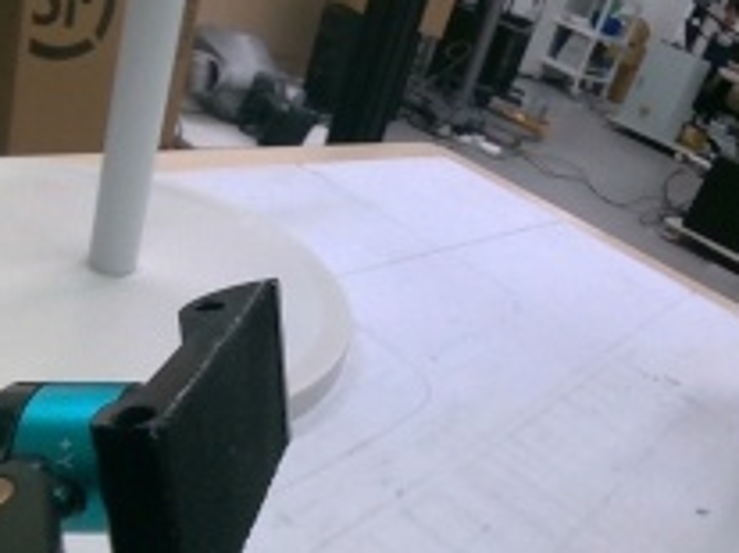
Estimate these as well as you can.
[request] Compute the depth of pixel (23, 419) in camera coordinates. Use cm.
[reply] 7.5 centimeters
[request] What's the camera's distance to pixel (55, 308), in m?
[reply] 0.300 meters
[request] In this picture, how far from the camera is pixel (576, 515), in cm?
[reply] 29.6 centimeters
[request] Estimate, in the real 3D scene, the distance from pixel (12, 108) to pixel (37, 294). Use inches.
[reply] 62.4 inches
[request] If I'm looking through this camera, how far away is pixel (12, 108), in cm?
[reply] 172.2 centimeters
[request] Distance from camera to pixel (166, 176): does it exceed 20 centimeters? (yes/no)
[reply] yes
